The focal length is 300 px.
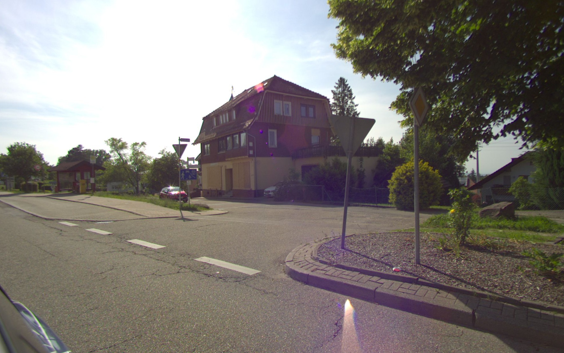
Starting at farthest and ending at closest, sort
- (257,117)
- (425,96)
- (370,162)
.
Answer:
(370,162)
(257,117)
(425,96)

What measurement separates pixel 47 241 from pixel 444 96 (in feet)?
32.5

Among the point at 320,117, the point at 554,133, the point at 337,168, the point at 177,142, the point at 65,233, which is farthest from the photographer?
the point at 320,117

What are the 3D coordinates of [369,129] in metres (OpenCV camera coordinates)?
(1.53, -0.79, 5.28)

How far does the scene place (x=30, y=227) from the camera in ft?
35.7

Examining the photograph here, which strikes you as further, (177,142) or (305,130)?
(305,130)

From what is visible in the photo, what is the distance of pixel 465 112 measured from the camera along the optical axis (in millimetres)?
5550

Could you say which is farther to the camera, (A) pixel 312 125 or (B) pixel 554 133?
(A) pixel 312 125

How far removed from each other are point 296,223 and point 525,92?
800 centimetres

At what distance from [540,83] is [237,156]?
27695mm

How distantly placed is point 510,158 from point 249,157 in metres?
39.4

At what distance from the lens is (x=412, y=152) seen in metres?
37.1

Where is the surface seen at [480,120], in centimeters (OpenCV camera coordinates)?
(358, -98, 548)

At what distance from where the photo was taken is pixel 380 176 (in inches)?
1249

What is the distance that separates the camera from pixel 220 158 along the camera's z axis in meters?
35.7

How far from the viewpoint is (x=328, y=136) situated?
3541cm

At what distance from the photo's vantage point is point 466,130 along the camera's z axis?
198 inches

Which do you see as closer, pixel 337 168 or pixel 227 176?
pixel 337 168

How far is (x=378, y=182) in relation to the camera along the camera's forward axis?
33098 mm

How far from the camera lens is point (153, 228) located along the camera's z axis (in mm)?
10313

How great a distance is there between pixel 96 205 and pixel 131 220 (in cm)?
816

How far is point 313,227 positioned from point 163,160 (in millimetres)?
46149

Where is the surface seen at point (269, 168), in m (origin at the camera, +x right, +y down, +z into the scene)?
(-1.23, -0.83, 30.71)
